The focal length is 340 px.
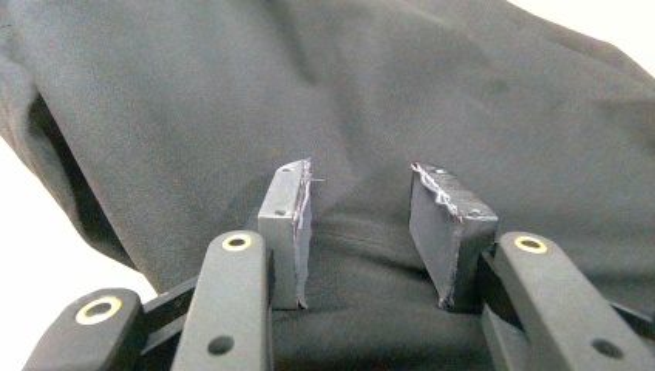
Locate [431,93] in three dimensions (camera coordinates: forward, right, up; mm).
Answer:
(188, 58, 52)

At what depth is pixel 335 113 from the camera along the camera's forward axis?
6.84 inches

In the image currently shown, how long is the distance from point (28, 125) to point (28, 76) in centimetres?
2.5

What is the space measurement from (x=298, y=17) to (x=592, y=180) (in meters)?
0.180

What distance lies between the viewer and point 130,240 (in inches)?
4.46

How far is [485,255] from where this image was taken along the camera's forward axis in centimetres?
7.7

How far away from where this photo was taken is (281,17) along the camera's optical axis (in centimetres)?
18.9

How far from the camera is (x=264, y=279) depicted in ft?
0.207

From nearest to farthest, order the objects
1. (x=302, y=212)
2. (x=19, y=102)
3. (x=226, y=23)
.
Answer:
(x=302, y=212) < (x=19, y=102) < (x=226, y=23)

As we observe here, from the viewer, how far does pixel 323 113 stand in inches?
6.80

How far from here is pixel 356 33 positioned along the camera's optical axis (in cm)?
19.7

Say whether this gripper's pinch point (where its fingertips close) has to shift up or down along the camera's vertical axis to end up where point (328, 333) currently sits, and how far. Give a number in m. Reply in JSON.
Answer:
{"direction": "down", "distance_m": 0.038}

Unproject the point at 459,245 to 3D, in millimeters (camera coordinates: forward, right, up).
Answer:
(78, 31, -14)

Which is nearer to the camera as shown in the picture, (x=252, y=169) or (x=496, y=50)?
(x=252, y=169)

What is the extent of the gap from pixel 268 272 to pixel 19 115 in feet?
0.418

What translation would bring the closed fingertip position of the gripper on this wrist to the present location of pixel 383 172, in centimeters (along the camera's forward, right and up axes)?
(5.1, 1.7, 0.8)

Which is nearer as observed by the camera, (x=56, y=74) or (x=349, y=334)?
(x=349, y=334)

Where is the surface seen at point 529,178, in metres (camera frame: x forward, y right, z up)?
(0.171, 0.103, 0.004)

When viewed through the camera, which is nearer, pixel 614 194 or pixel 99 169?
pixel 99 169

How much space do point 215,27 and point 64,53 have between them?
0.069 meters

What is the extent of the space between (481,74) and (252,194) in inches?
6.04

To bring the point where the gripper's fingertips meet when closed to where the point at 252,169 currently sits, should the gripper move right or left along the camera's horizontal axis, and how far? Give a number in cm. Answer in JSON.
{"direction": "left", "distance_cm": 4.3}

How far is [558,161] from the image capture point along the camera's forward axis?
17.7cm

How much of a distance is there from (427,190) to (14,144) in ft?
0.513

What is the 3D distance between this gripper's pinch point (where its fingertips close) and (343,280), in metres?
0.032

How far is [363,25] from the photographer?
20.0 cm

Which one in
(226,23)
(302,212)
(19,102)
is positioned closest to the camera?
(302,212)
